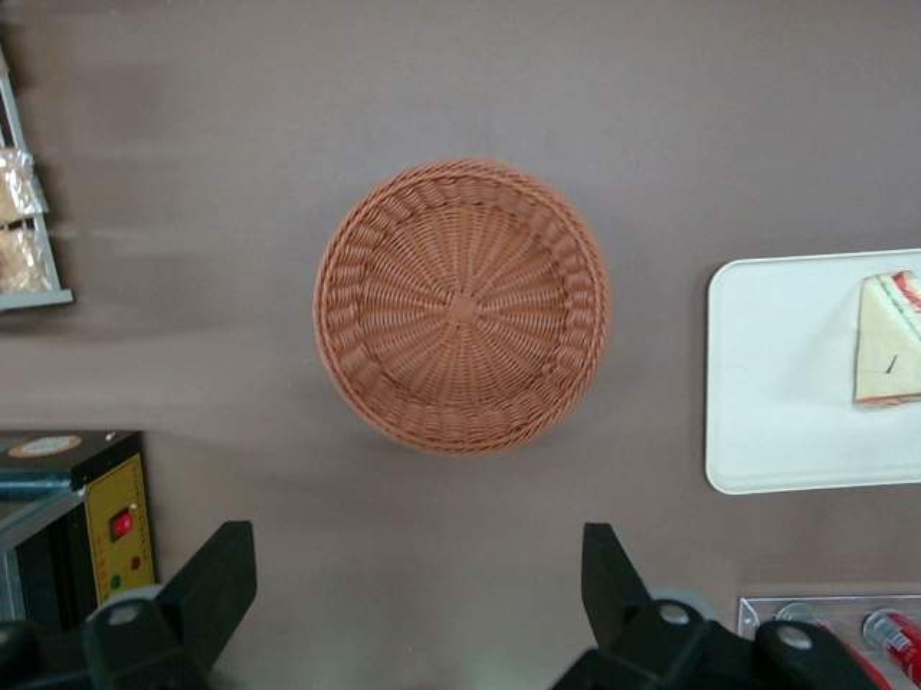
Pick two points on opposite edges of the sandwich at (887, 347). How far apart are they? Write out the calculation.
Actual span ≈ 14.2 cm
Edge pixels: (887, 273), (887, 406)
Span in the image = 406 − 273 = 133 px
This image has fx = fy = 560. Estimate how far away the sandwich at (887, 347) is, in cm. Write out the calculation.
Depth = focal length × actual span / span in the image = 560 × 14.2 / 133 = 59.8 cm
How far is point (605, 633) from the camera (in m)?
0.12
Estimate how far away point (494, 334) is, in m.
0.59
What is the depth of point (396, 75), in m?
0.56
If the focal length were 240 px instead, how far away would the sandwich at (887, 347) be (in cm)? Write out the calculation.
Depth = focal length × actual span / span in the image = 240 × 14.2 / 133 = 25.6 cm
